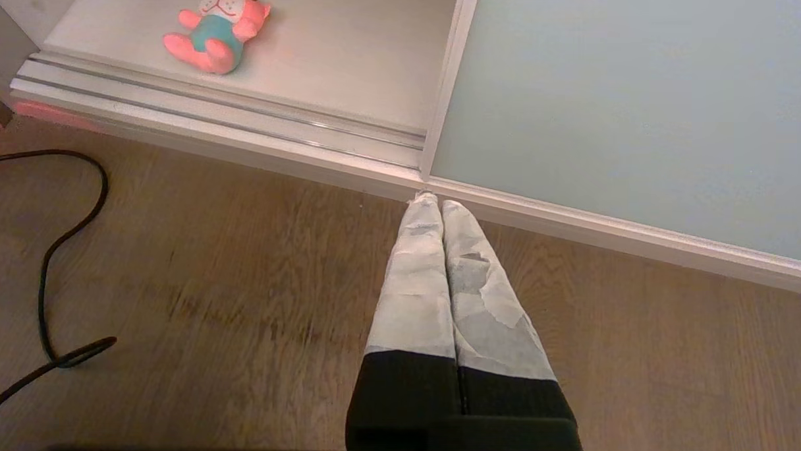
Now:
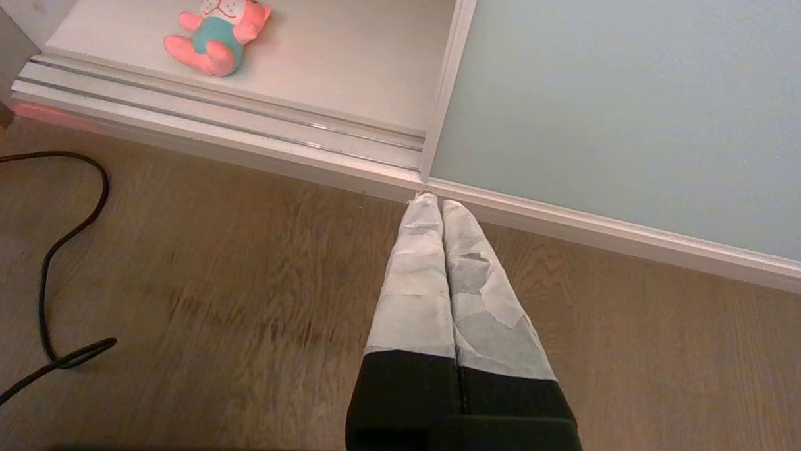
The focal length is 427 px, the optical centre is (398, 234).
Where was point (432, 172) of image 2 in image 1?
[432, 171]
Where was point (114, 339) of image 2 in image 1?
[114, 338]
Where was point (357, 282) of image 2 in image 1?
[357, 281]
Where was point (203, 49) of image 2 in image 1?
[202, 47]
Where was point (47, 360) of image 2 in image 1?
[47, 360]
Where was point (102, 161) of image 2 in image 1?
[101, 160]
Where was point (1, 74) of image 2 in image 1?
[0, 72]
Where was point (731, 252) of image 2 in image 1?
[732, 252]
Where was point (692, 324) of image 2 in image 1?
[693, 323]
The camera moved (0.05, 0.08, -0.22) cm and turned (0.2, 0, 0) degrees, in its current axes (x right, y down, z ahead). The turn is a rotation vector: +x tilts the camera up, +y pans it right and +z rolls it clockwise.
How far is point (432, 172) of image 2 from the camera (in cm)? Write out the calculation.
Match in image 1: (432, 171)
Lens distortion: small
Without the rotation = (432, 171) rotated by (-0.2, 0, 0) degrees = (432, 173)
Disparity in y = 173 − 172 = 1 px, too small to triangulate
Estimated depth ≈ 66.9 cm
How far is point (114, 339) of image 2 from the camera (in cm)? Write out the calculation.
Match in image 1: (114, 338)
Lens distortion: small
Without the rotation = (114, 338) rotated by (-0.2, 0, 0) degrees = (114, 340)
Disparity in y = 340 − 339 = 1 px, too small to triangulate
Estimated depth ≈ 62.9 cm
